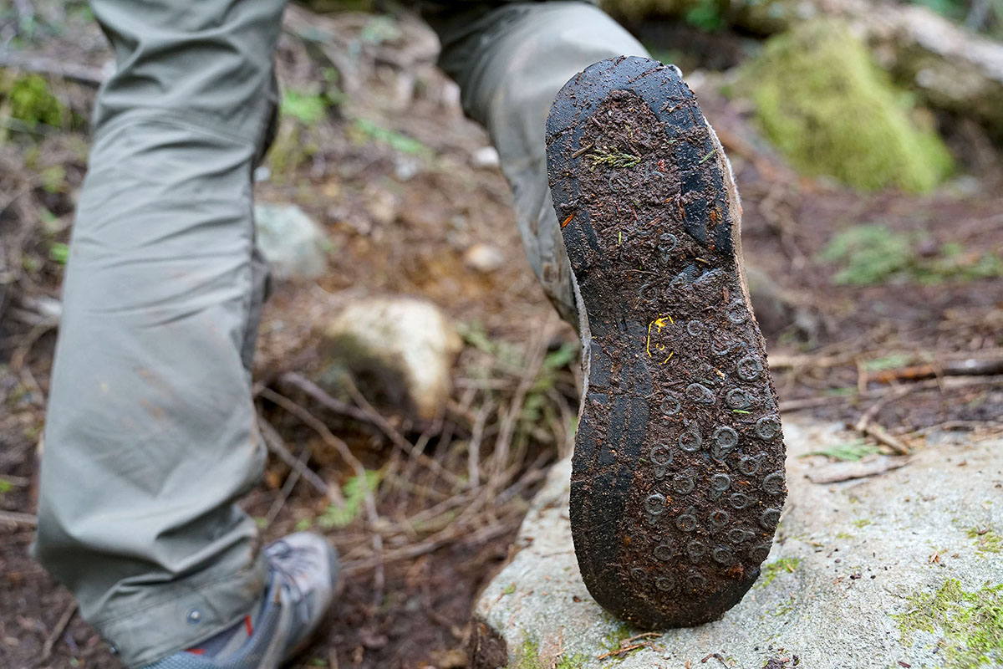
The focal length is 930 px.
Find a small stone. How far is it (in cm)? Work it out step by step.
Pixel: (393, 353)
Opposite edges: (326, 327), (448, 374)
Size in pixels = sqrt((448 - 326)^2 + (374 - 327)^2) = 131 px
Physical size: about 11.9 cm
Depth = focal length * physical size / size in pixels = 930 * 11.9 / 131 = 84.5 cm
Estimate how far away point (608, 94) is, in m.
0.474
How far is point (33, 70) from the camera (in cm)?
103.9
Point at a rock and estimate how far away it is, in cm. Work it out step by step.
Pixel: (839, 111)
Opposite edges: (763, 51), (936, 184)
Size in pixels = sqrt((936 - 763)^2 + (184 - 51)^2) = 218 px
Physical size: about 37.6 cm
Depth = focal length * physical size / size in pixels = 930 * 37.6 / 218 = 160.4 cm
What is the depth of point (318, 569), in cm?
66.6
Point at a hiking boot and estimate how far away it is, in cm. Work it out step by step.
Pixel: (663, 354)
Opposite edges: (631, 57), (691, 623)
Size in pixels = sqrt((691 - 631)^2 + (623 - 57)^2) = 569 px
Physical size: about 29.2 cm
Depth = focal length * physical size / size in pixels = 930 * 29.2 / 569 = 47.7 cm
